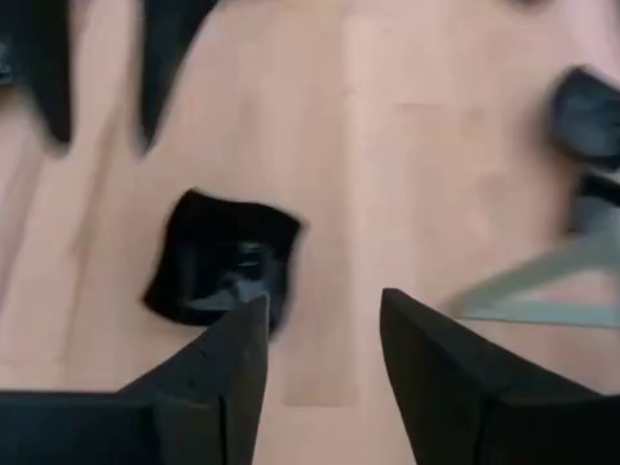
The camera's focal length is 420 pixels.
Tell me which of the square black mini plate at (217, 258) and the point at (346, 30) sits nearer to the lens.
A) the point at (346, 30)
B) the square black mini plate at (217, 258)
B)
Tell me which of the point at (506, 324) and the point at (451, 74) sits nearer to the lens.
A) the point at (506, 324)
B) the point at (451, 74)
A)
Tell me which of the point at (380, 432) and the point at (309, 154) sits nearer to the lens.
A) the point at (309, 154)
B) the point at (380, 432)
B)
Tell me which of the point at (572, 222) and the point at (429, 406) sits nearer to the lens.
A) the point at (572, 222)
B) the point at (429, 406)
B)
